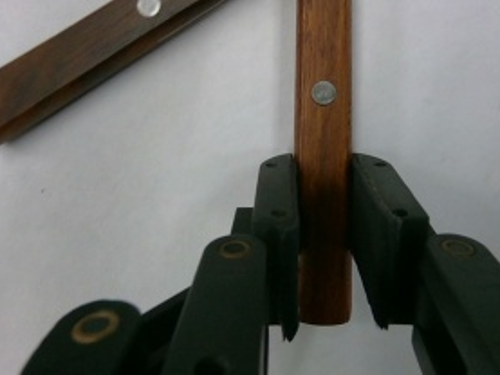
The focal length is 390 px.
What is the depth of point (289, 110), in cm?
10.9
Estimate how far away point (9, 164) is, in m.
0.113
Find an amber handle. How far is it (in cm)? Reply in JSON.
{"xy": [324, 47], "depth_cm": 8.9}
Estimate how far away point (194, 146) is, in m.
0.111
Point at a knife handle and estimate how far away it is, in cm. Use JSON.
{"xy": [13, 100], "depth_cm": 10.4}
